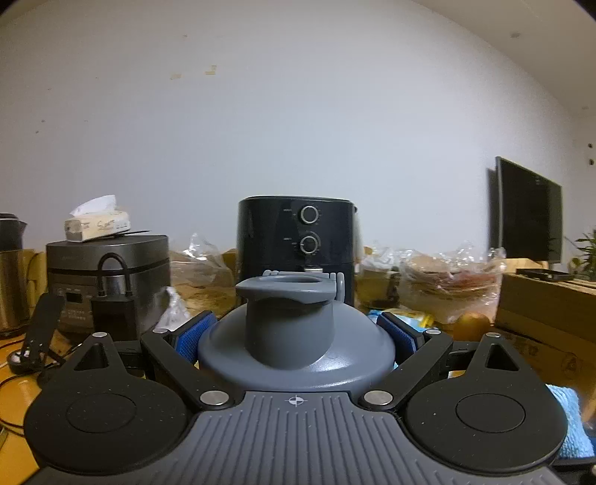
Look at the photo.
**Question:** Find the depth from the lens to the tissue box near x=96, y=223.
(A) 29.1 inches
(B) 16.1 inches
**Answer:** B

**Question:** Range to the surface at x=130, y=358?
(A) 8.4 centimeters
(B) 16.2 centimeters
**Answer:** A

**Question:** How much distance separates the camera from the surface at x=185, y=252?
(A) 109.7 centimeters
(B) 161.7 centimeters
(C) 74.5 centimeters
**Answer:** C

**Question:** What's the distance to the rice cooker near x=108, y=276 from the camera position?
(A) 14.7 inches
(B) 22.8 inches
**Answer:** A

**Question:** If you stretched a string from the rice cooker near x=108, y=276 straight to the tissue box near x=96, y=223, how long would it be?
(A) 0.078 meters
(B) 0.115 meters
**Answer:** B

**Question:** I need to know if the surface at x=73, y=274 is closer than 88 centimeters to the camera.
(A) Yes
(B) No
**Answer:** A

